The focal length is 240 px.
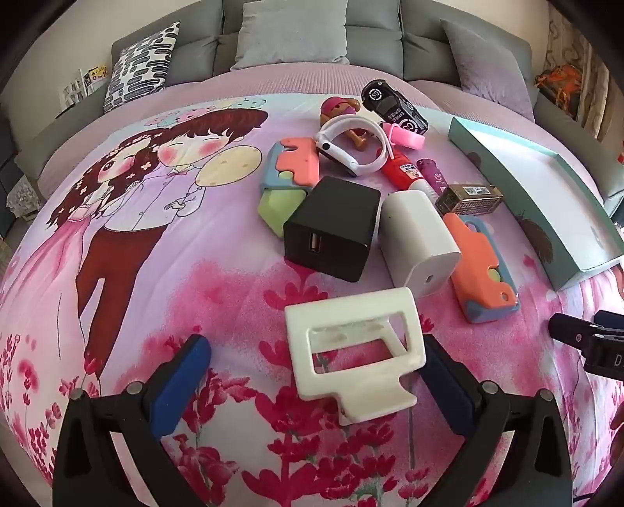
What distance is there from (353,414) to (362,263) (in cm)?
6.8

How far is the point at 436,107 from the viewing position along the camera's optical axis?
401mm

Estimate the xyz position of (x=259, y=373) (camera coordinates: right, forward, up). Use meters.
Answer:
(-0.022, 0.095, -0.045)

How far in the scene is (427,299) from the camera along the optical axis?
0.117 m

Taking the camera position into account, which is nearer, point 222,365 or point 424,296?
point 222,365

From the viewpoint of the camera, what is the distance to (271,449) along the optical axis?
0.246 ft

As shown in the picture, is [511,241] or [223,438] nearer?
[223,438]

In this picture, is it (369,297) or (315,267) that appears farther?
(315,267)

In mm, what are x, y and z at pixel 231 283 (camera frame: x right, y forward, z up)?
(-42, 121, -8)

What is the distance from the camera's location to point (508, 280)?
0.101 m

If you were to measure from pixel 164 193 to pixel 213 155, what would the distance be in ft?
0.207

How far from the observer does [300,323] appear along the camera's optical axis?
0.267 ft

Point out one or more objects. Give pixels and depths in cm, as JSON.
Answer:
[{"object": "toy car", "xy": [394, 105], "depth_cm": 16.8}, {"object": "white bracket", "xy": [351, 351], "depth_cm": 10.1}, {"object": "black charger", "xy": [332, 228], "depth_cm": 10.8}]

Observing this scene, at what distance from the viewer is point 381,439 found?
77 millimetres

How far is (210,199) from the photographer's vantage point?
0.537ft

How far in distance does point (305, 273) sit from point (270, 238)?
3.2cm

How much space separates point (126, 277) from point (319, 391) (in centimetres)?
13.9

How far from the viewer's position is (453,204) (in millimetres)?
131
